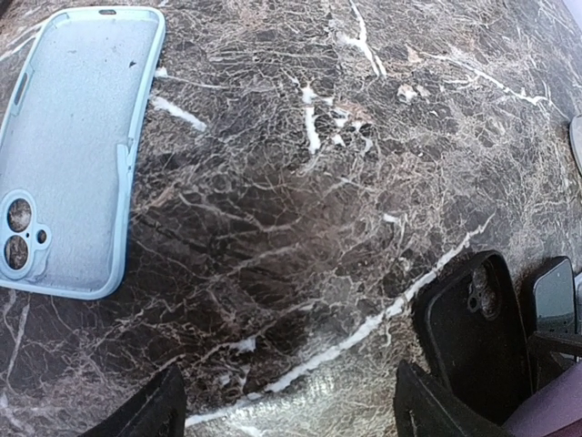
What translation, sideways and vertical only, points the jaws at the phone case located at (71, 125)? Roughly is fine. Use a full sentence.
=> In its own frame, the gripper should go toward the phone case located at (71, 125) by 10 cm left and 8 cm up.
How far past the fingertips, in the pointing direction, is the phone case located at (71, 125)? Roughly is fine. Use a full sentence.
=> Depth-wise, along the approach, the phone case located at (71, 125) lies in front of the fingers by 7 cm.
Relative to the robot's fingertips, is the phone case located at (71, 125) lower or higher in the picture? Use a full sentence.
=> The phone case located at (71, 125) is higher in the picture.
